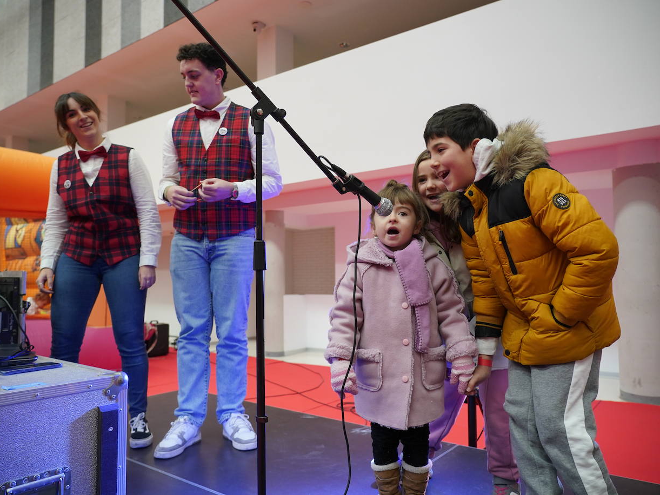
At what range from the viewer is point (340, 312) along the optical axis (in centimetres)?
127

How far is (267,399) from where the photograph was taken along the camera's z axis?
3.25 meters

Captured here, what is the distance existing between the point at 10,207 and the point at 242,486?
3124 millimetres

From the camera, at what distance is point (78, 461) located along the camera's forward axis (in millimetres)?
1052

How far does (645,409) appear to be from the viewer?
2.89 m

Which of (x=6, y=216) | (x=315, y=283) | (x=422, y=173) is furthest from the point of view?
(x=315, y=283)

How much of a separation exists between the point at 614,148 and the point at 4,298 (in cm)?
356

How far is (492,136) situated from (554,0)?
7.24 feet

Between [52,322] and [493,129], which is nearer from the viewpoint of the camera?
[493,129]

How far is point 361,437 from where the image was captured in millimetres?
1878

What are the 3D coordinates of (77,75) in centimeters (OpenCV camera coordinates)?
(-349, -237, 641)

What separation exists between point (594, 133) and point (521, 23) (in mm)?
894

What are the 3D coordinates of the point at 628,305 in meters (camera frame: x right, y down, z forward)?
(2.07, 0.40, 3.13)

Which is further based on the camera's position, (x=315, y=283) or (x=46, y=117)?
(x=46, y=117)

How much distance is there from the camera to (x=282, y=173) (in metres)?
4.32

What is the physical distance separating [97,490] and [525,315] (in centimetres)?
112

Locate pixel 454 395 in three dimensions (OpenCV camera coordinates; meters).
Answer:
(0.42, 0.50, 1.55)

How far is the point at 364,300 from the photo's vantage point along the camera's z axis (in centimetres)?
130

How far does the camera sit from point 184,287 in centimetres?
176

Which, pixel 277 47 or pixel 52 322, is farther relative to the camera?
pixel 277 47

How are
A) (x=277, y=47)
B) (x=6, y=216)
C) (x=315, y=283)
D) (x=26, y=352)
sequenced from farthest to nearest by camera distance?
(x=315, y=283)
(x=277, y=47)
(x=6, y=216)
(x=26, y=352)

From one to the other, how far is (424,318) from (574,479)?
0.50 metres

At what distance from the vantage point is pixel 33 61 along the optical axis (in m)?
6.86
